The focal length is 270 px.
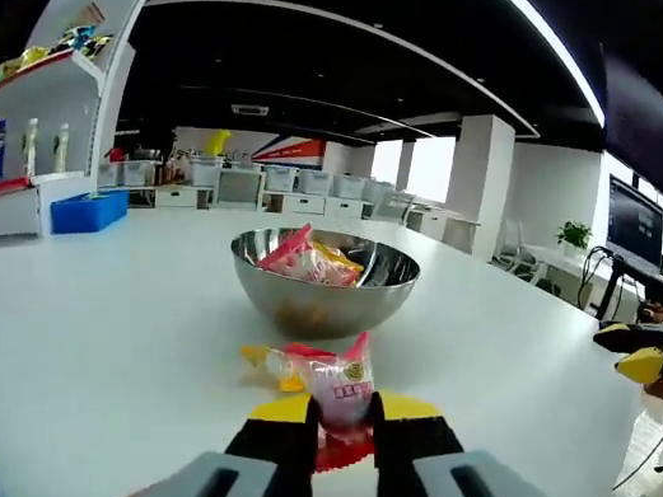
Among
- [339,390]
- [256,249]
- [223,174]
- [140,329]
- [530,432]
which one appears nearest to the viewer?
[339,390]

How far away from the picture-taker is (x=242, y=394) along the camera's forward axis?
0.180 m

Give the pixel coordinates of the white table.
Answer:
(79, 337)

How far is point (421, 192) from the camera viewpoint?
525.2 centimetres

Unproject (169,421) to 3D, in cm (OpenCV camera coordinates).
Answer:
(-11.6, 11.9, 13.4)

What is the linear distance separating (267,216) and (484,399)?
906 mm

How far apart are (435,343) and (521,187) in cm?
520.9

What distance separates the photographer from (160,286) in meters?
0.326

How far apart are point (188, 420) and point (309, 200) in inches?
93.13

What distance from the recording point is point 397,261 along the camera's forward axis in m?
0.318

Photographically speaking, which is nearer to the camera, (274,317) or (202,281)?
(274,317)

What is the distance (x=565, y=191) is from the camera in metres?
3.148

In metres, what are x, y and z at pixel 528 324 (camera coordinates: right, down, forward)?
(0.341, 0.127, 0.358)

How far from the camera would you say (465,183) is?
3.922 metres

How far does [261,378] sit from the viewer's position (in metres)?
0.203

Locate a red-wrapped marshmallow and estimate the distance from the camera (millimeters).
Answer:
[342,393], 95 millimeters

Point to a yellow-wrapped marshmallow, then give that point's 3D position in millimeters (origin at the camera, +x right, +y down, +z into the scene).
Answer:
[267,361], at (-50, 87, 191)

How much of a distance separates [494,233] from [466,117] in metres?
2.070

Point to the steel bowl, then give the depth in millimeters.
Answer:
(323,296), 196 millimeters

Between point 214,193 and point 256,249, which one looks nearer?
point 256,249

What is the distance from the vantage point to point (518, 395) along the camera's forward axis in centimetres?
19.2
